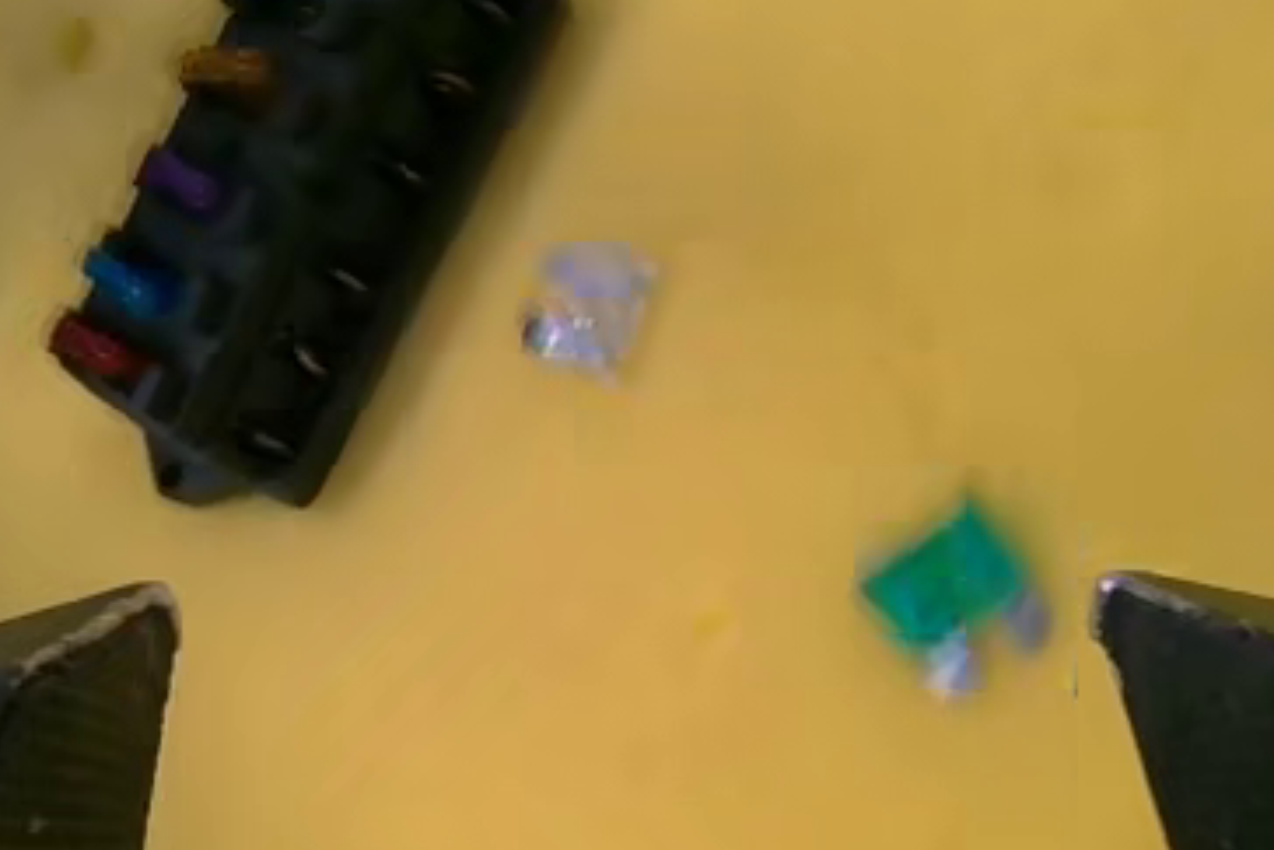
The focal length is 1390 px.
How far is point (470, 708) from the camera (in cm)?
20.1
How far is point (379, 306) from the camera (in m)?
0.214
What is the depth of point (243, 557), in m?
0.231
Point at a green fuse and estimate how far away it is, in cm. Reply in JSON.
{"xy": [957, 582], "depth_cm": 16.3}
